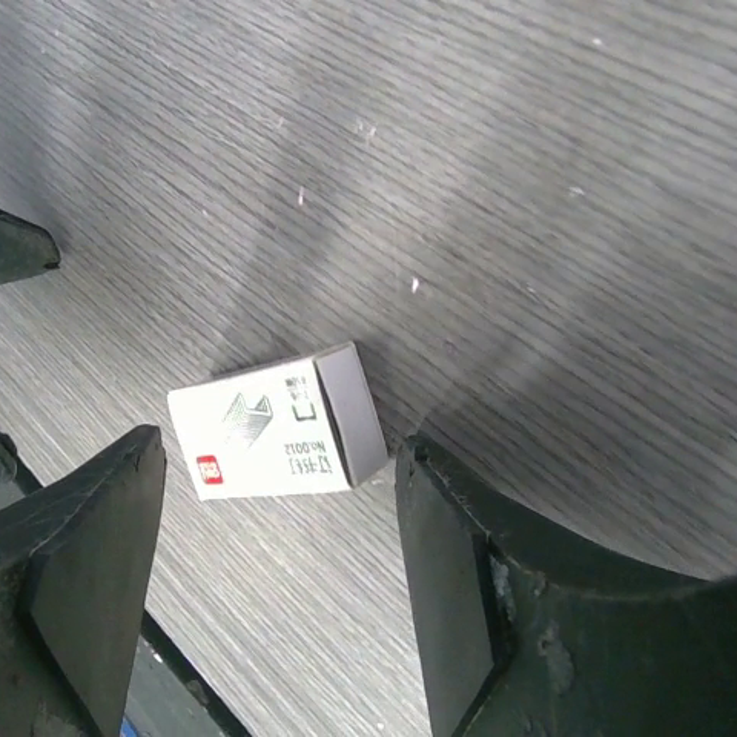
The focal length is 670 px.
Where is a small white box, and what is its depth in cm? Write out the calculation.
Pixel: (275, 426)
Edges: (261, 368), (295, 494)
Apparent size = √((295 - 261)² + (494 - 368)²) = 131 px
Real size ≈ 3.1 cm
Depth = focal length × real size / apparent size = 670 × 3.1 / 131 = 15.9 cm
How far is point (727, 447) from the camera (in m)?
0.110
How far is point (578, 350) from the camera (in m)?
0.122
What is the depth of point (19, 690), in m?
0.070
